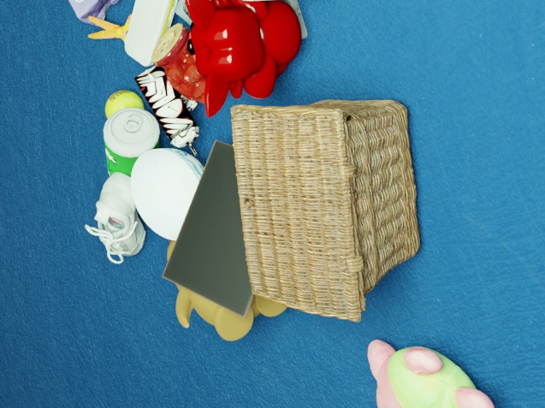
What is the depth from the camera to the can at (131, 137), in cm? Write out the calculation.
Edges: (129, 108), (129, 175)
Actual span parallel to the image plane ≈ 10.9 cm
Span in pixels = 175 - 108 = 67 px
Focal length ≈ 790 px
Depth = focal length · actual span / span in pixels = 790 · 10.9 / 67 = 128.5 cm
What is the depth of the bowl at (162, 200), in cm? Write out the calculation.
Edges: (181, 150), (150, 229)
Actual span parallel to the image plane ≈ 13.0 cm
Span in pixels = √((181 - 150)² + (229 - 150)²) = 85 px
Depth = focal length · actual span / span in pixels = 790 · 13.0 / 85 = 120.8 cm
